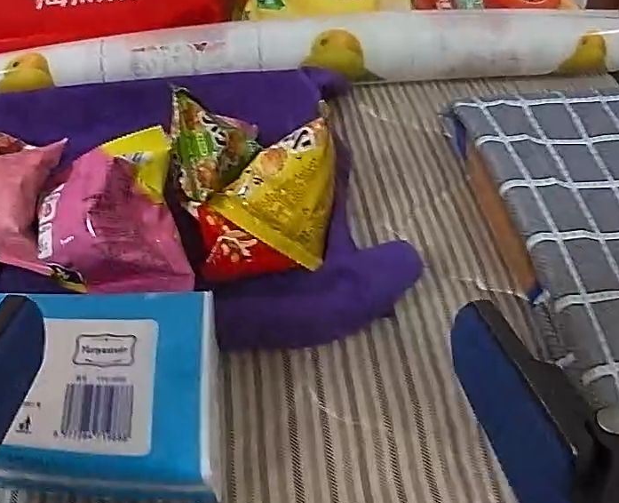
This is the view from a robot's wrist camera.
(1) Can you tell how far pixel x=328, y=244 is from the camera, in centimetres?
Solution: 30.1 centimetres
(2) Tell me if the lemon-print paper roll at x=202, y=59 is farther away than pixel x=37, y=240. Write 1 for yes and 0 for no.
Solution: 1
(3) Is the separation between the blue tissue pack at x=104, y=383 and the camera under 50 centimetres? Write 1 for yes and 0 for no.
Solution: 1
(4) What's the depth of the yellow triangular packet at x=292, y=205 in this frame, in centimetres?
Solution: 29.9 centimetres
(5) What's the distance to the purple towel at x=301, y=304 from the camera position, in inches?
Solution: 10.6 inches
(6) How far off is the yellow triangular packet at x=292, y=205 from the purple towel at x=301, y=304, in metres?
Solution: 0.059 metres
